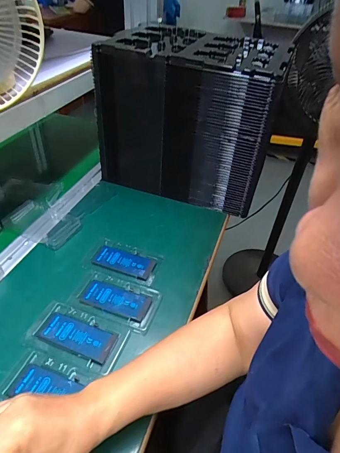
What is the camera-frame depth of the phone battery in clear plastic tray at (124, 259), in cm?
55.9
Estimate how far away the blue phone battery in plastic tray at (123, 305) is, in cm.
49.7
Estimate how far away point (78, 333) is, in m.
0.45
